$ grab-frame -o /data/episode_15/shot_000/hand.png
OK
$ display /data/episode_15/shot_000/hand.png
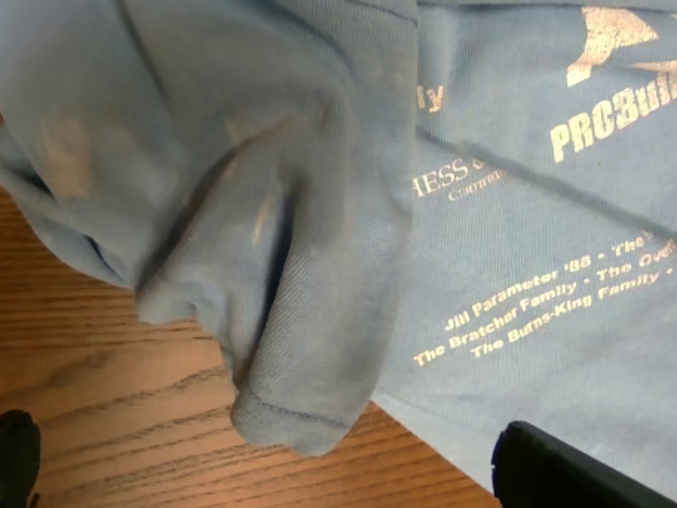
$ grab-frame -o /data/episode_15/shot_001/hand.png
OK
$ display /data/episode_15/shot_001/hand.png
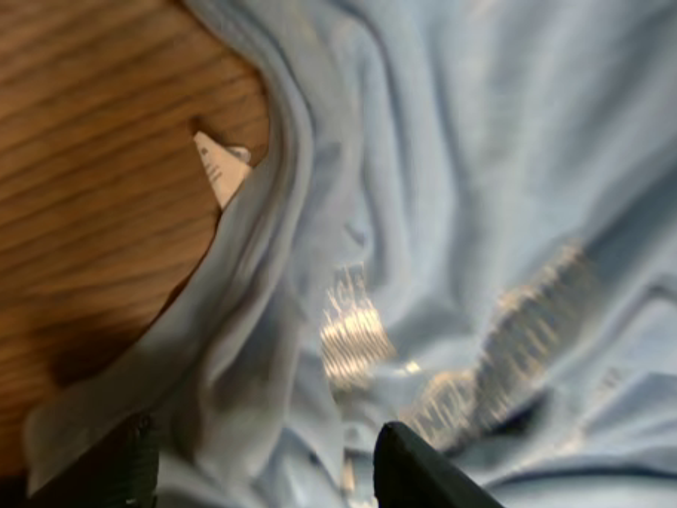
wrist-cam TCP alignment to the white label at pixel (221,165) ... 2 centimetres to the left, 3 centimetres up.
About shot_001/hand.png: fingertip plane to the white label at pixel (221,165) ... 9 centimetres.
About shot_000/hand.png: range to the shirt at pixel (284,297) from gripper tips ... 4 centimetres.
